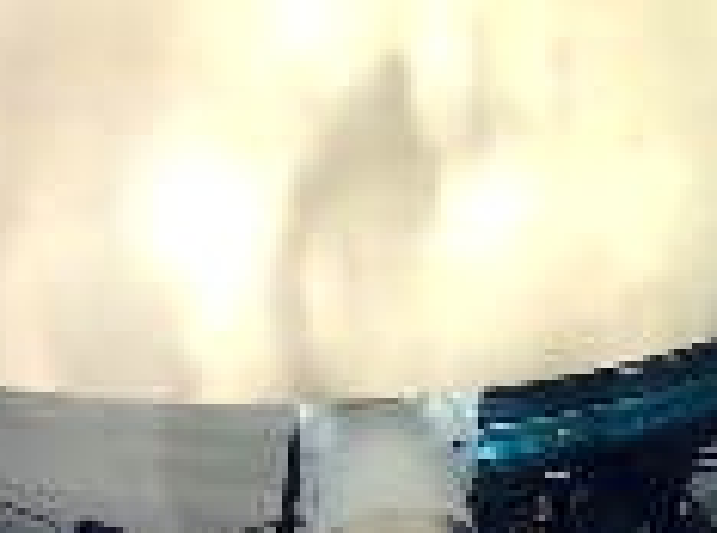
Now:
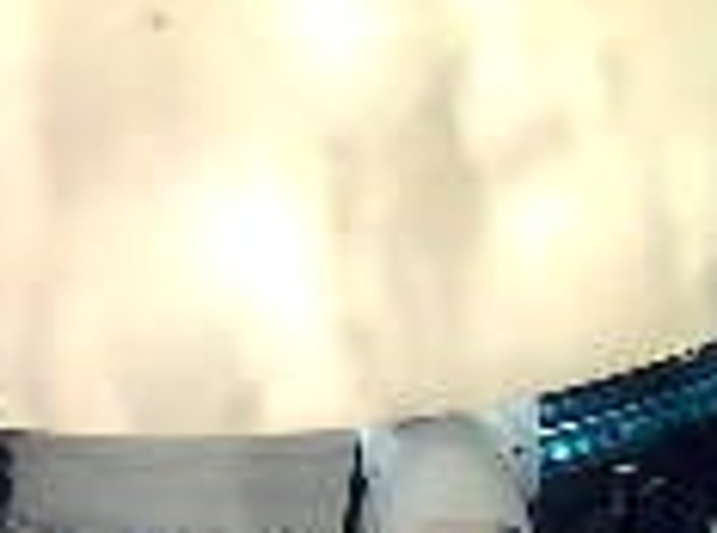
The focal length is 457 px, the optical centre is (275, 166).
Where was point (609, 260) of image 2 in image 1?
[566, 260]
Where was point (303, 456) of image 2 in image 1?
[225, 431]
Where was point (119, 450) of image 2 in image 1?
[39, 411]
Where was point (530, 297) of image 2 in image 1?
[484, 286]
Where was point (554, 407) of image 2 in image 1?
[491, 405]
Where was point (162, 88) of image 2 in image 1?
[138, 26]
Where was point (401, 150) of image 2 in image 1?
[376, 121]
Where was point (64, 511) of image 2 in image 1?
out of view
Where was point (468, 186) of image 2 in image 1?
[438, 167]
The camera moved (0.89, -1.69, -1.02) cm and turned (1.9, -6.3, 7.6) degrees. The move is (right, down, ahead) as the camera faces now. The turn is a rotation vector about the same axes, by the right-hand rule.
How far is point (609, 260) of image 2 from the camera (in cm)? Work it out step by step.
In image 1: (566, 260)
Lens distortion: too large to triangulate
Depth ≈ 23.9 cm
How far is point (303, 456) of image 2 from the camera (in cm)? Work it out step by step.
In image 1: (225, 431)
Lens distortion: too large to triangulate
Depth ≈ 110.8 cm
